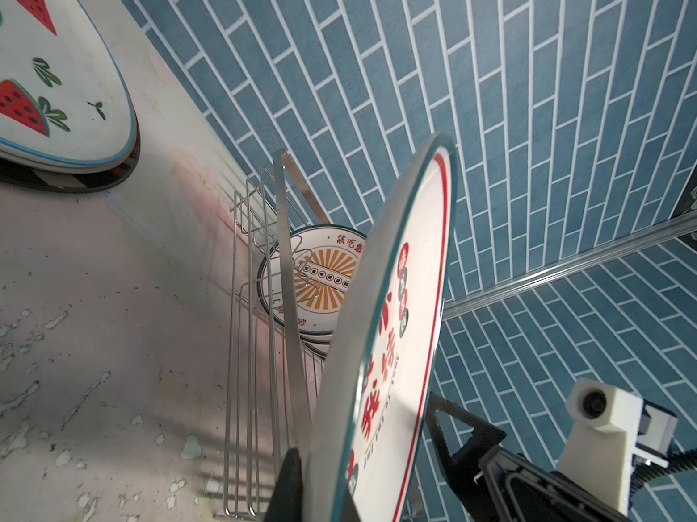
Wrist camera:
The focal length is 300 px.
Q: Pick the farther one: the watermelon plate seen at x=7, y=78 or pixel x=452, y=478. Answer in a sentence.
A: Pixel x=452, y=478 is further away.
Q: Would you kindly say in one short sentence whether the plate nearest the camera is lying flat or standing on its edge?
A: It is standing on its edge.
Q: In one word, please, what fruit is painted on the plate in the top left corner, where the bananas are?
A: Watermelon
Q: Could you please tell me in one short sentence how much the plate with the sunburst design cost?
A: I'm afraid the photo can't tell me its price.
